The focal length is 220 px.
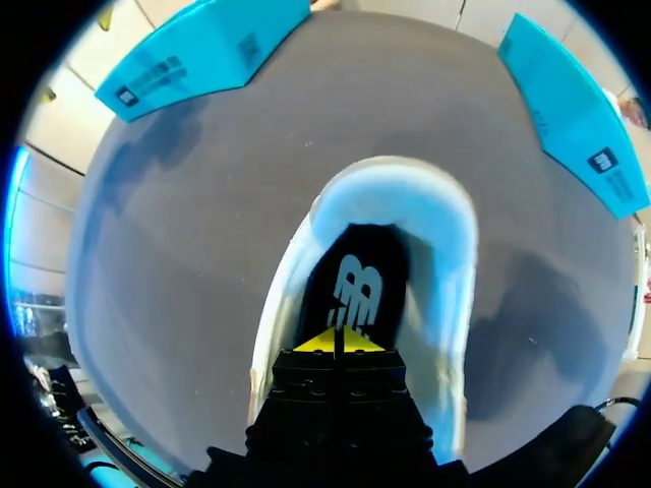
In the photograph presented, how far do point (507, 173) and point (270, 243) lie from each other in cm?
24.6

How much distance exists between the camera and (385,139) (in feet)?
0.572

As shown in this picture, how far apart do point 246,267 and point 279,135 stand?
5.03 inches

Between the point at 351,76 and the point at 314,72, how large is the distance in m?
0.046

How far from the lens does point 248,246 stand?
16.7 cm

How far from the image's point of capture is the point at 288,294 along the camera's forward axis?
3.19 inches

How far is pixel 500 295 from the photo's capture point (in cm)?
15.2

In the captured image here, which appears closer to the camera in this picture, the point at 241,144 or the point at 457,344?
the point at 457,344

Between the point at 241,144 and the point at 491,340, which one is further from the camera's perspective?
the point at 241,144

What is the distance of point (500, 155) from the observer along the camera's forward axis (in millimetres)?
169

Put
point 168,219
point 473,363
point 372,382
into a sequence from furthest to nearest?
point 168,219 > point 473,363 > point 372,382

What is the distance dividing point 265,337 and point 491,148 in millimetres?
259

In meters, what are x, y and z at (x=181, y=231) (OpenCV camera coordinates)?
(-0.160, -0.019, 0.173)

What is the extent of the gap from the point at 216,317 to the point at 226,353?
0.034m

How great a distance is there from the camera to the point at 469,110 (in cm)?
17.8

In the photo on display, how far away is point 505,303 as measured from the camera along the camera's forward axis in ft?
0.493

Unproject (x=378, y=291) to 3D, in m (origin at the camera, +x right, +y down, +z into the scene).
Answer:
(0.022, 0.023, 0.118)

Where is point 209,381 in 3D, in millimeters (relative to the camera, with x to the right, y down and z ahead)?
(-129, 129, 152)

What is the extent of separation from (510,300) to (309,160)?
0.226 meters

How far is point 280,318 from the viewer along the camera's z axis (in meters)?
0.080

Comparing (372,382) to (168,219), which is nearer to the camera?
(372,382)

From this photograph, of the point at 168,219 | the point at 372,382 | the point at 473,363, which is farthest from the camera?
the point at 168,219

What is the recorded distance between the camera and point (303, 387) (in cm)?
6.5
